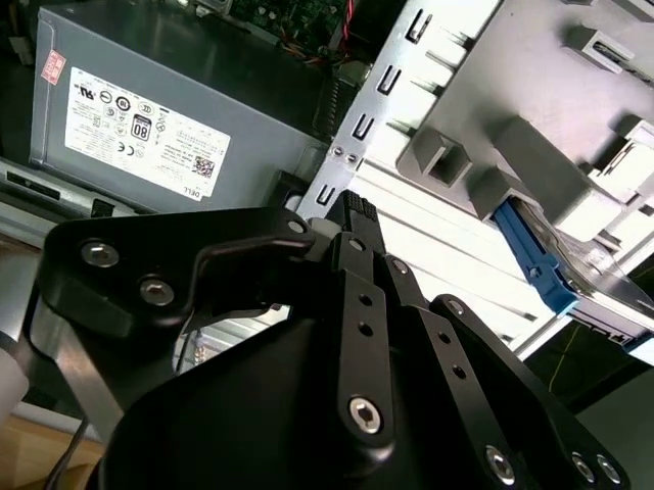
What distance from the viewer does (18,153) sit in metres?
0.216

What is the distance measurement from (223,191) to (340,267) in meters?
0.127

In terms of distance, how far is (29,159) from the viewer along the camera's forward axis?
0.691ft

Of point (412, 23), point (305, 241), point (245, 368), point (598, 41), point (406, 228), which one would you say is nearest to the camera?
point (245, 368)

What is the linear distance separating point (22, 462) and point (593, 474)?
1.233 meters

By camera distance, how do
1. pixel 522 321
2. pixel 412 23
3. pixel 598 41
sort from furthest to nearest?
1. pixel 522 321
2. pixel 598 41
3. pixel 412 23

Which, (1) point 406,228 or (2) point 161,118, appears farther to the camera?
(1) point 406,228

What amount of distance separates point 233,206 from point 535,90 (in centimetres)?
26.1

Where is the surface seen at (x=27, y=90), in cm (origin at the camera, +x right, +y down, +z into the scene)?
(-22.0, -11.2, 29.4)

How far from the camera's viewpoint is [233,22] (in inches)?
11.29

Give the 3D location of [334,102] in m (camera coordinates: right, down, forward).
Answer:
(0.006, -0.090, 0.259)

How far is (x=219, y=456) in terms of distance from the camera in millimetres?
56

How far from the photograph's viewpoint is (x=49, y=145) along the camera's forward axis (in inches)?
8.10

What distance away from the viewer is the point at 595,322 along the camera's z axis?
0.256m

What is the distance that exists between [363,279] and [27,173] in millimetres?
197

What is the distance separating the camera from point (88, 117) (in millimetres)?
196

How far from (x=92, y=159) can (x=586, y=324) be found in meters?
0.309

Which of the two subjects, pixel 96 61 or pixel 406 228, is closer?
pixel 96 61

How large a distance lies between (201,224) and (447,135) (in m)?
0.296

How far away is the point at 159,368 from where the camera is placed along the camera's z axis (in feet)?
0.236

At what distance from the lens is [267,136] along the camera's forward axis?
197 mm

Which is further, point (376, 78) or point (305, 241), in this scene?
point (376, 78)

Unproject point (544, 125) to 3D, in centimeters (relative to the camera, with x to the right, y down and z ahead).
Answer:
(18.2, -9.9, 33.4)
